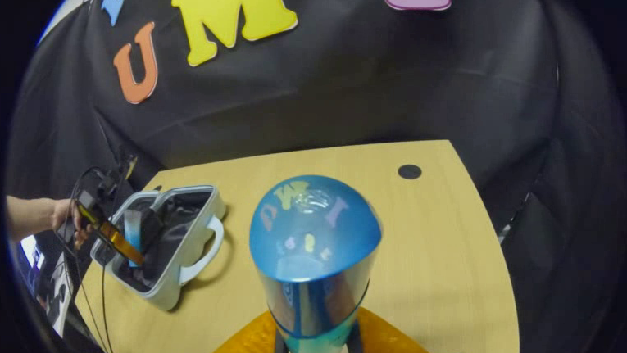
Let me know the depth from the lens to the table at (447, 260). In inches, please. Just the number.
15.3
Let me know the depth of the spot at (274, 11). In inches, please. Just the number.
21.0
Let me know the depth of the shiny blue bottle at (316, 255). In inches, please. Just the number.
2.4
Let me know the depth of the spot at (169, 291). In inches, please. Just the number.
15.3
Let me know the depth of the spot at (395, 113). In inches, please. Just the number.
26.7
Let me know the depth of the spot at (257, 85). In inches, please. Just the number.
26.6
